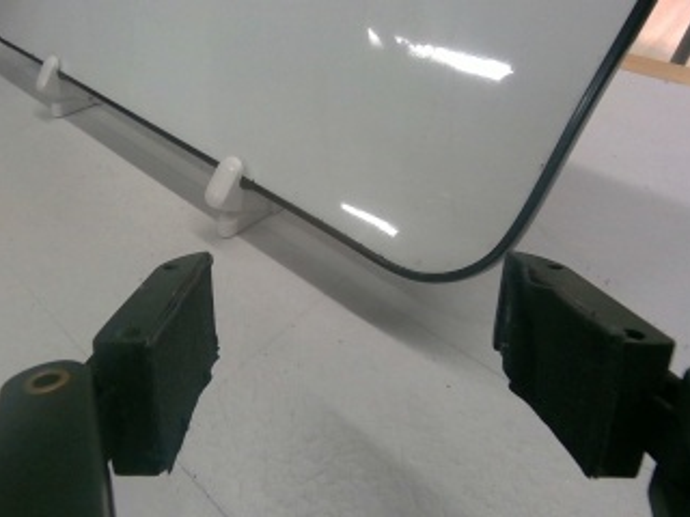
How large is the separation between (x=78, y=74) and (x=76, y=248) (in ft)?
0.40

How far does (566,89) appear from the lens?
0.14m

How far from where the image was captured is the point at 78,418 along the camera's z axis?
5.6 centimetres

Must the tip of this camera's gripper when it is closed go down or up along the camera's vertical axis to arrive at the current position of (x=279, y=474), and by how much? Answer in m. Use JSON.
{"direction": "down", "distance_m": 0.058}

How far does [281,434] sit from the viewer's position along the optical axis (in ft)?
0.48

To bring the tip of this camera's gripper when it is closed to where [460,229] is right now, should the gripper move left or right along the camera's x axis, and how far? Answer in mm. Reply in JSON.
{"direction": "right", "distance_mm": 36}

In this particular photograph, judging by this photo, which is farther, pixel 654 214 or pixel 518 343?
pixel 654 214

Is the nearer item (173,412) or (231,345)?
(173,412)

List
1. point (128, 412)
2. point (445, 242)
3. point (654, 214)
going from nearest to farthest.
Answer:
point (128, 412) → point (445, 242) → point (654, 214)

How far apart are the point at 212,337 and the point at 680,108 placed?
13.71 inches

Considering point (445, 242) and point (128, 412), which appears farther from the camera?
point (445, 242)

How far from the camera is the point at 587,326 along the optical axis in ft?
0.25

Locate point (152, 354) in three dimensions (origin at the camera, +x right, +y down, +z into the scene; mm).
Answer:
(-28, 14, 65)

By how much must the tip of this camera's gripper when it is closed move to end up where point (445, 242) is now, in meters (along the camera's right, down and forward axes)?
(0.032, -0.012, 0.045)

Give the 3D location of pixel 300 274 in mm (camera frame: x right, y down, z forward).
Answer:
(-19, 7, 197)

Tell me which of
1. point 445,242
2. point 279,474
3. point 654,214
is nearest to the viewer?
point 279,474

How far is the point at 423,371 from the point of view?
166 millimetres

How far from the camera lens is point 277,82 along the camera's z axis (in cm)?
19.0

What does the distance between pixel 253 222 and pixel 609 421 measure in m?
0.17

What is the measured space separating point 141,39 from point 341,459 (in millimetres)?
221

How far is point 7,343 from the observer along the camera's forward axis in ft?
0.54

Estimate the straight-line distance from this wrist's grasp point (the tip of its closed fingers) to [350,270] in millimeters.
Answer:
87

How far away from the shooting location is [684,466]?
6.5 cm

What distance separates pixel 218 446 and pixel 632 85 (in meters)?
0.36

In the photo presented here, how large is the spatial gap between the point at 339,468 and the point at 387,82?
13.0 cm

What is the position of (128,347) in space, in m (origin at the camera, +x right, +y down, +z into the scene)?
(-0.031, 0.013, 0.065)

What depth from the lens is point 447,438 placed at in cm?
14.9
